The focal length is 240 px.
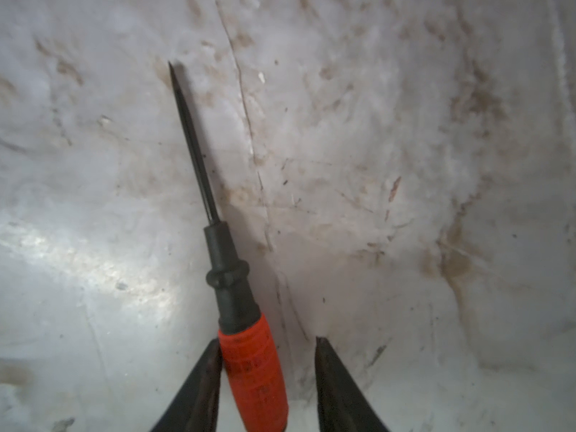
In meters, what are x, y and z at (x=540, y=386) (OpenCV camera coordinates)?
(0.121, 0.077, 0.127)

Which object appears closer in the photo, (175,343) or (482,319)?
(175,343)

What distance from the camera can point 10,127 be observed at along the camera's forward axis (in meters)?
0.070

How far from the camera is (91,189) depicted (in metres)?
0.077

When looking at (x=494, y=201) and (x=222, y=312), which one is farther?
(x=494, y=201)

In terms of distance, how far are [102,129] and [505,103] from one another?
145 mm

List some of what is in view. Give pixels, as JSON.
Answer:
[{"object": "screwdriver", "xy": [228, 276]}]

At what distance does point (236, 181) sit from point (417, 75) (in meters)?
0.074

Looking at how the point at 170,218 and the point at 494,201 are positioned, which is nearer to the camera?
the point at 170,218

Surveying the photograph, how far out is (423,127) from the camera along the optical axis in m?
0.093

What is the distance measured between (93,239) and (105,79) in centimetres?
5.0

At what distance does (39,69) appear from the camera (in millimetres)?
68

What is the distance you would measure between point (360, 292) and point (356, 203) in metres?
0.034

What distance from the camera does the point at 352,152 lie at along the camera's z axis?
3.56 inches

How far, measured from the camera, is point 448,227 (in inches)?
4.04

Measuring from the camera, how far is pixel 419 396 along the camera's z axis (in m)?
0.116

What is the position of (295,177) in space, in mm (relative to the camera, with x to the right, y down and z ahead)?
(2, -13, 88)

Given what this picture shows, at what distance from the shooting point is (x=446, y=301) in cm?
10.9
